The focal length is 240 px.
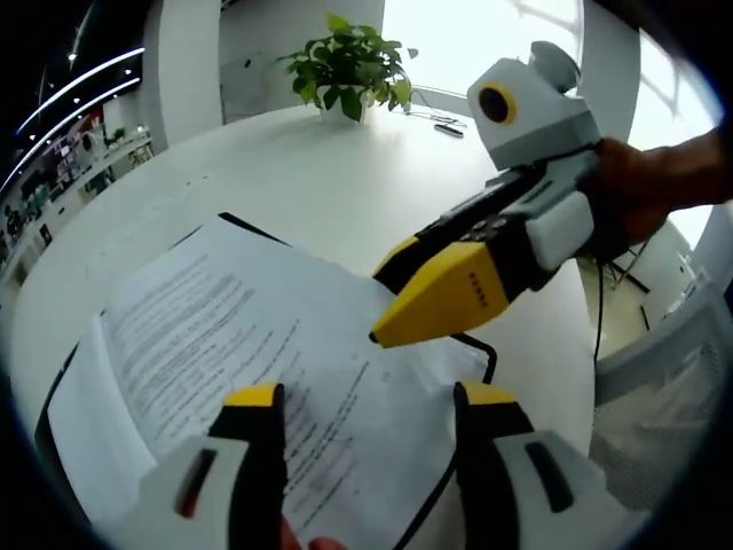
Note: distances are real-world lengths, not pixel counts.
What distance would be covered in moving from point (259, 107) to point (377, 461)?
131.37 inches

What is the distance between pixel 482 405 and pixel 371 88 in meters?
0.683

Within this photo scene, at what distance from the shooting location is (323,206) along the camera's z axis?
26.7cm

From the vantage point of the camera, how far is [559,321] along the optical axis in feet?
0.570

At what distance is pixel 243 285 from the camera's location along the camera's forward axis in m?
0.170

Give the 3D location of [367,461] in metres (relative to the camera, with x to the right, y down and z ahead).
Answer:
(-0.001, 0.093, 0.095)

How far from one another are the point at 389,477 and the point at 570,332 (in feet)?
0.659

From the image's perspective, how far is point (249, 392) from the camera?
8.8cm

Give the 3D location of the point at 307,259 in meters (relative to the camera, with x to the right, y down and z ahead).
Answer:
(-0.051, -0.013, 0.196)

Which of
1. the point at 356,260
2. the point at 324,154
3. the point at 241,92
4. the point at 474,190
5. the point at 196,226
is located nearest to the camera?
the point at 356,260

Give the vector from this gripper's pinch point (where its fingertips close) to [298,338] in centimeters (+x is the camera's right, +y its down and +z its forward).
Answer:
(-4.8, -1.9, 2.8)

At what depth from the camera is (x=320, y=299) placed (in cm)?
16.6

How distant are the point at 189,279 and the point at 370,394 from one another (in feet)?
0.579

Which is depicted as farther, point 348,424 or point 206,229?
point 206,229

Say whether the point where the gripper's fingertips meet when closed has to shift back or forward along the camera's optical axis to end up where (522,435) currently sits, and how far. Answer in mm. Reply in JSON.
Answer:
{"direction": "back", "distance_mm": 57}

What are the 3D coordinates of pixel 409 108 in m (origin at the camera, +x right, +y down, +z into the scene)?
(0.195, -0.812, 0.960)

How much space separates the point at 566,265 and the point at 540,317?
127mm

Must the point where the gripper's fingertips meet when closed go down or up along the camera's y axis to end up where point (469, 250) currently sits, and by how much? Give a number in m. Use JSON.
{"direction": "up", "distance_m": 0.067}

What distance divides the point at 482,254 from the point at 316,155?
0.413m

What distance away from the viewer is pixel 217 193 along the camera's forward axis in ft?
0.955

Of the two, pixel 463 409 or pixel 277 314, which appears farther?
pixel 277 314

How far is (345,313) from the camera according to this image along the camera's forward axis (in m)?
0.158

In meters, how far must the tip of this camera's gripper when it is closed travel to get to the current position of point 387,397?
0.011

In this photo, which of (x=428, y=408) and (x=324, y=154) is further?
(x=324, y=154)

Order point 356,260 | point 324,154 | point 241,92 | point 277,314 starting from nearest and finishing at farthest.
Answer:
point 277,314 → point 356,260 → point 324,154 → point 241,92

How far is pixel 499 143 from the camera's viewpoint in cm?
11.9

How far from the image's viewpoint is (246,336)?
140mm
